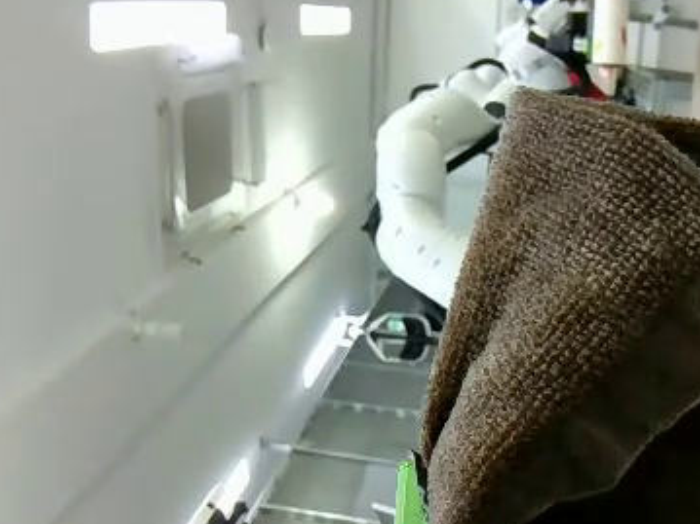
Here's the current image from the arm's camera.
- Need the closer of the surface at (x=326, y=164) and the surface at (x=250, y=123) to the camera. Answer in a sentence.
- The surface at (x=250, y=123) is closer.
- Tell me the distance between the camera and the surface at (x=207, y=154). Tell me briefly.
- 3.27 m.
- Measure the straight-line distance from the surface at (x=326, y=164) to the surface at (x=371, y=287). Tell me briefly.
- roughly 1.55 m
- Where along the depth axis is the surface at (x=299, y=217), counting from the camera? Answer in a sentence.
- It's about 4.35 m away.
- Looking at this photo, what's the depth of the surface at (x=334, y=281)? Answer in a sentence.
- That's 5.10 m.
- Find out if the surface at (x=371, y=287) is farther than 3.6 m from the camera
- Yep.
